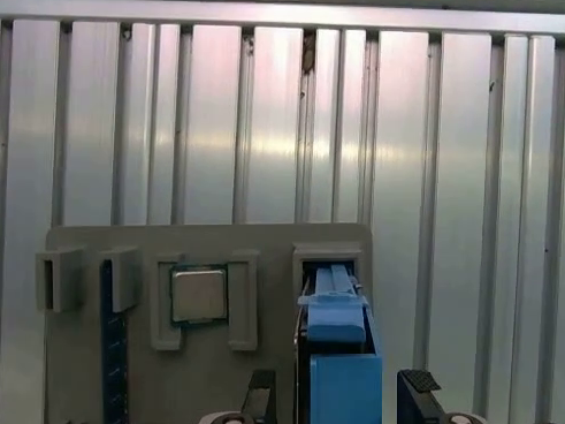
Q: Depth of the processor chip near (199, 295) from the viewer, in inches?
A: 11.0in
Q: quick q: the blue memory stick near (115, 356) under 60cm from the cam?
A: Yes
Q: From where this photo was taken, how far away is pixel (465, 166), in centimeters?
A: 28.5cm
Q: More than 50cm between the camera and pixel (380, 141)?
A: No
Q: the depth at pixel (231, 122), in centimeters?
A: 29.6cm
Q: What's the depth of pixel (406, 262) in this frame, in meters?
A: 0.287m
